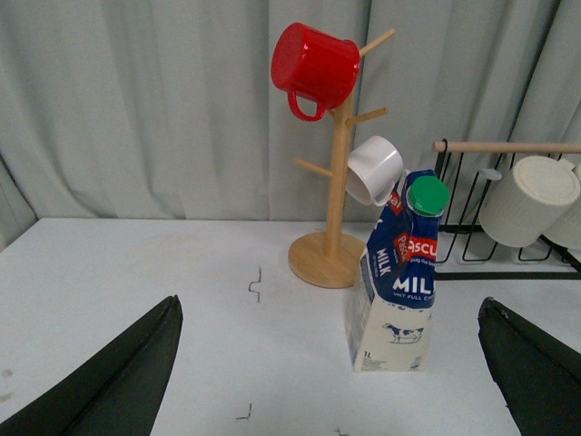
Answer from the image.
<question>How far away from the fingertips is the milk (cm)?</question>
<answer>21.5 cm.</answer>
